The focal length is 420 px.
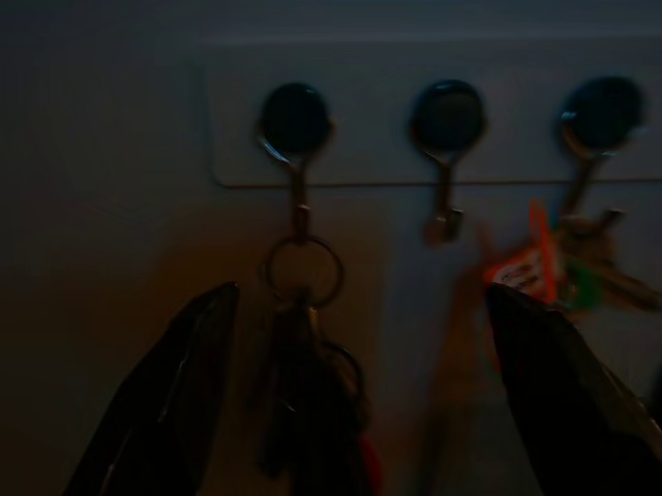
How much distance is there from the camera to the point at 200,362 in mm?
79

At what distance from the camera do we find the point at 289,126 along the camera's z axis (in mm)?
106

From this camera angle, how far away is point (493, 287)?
95 millimetres

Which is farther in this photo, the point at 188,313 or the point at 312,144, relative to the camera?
the point at 312,144

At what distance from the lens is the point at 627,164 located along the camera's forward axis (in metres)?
0.11

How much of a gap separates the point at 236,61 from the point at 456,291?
81mm

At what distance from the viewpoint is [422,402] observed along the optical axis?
5.03 inches

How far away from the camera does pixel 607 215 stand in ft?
0.37

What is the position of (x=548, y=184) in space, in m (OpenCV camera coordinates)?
(0.057, -0.018, 0.109)

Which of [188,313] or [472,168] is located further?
[472,168]

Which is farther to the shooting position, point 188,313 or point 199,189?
point 199,189

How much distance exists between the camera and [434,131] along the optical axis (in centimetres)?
10.7

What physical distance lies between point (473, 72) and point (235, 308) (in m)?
0.08

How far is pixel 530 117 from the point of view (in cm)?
10.4

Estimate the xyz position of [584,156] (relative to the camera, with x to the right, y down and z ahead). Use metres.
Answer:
(0.066, -0.025, 0.108)

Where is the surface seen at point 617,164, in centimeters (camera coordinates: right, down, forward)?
(7.6, -2.3, 11.0)

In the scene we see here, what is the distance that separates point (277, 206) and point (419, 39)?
0.06 meters

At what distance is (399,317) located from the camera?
12.1cm

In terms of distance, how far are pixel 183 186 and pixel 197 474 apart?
0.07m

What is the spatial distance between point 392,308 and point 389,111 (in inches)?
2.11

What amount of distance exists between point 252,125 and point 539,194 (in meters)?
0.08
